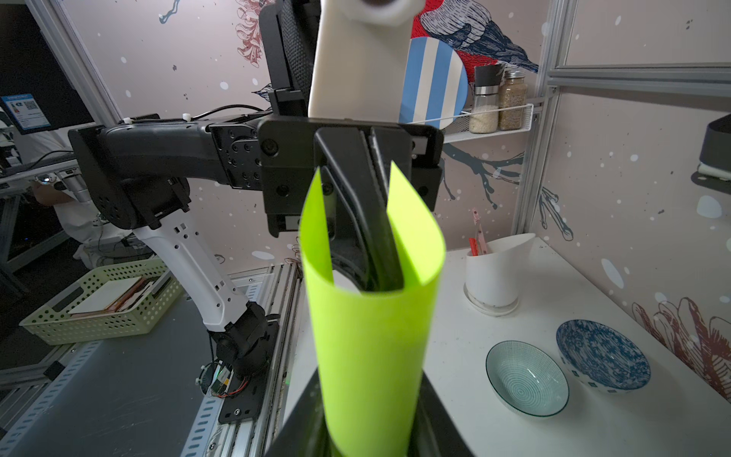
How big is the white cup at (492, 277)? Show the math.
Physical size ≈ 16.1 cm
Opposite edges: (484, 312), (502, 238)
Apparent size = √((502 - 484)² + (312 - 238)²) = 76 px
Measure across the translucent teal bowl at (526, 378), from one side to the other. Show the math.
Physical size ≈ 10.3 cm
Opposite edges: (507, 405), (545, 353)
Apparent size = √((545 - 507)² + (405 - 353)²) = 64 px
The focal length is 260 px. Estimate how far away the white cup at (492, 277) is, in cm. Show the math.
Distance = focal length · physical size / apparent size = 260 · 16.1 / 76 = 55.1 cm
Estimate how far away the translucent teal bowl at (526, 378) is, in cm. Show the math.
Distance = focal length · physical size / apparent size = 260 · 10.3 / 64 = 41.8 cm
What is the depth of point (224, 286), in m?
0.442
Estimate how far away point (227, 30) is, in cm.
53.8
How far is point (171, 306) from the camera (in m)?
0.709
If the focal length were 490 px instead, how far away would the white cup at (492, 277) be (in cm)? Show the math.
Distance = focal length · physical size / apparent size = 490 · 16.1 / 76 = 103.8 cm
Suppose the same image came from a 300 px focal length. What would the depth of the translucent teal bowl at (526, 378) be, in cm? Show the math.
Distance = focal length · physical size / apparent size = 300 · 10.3 / 64 = 48.3 cm
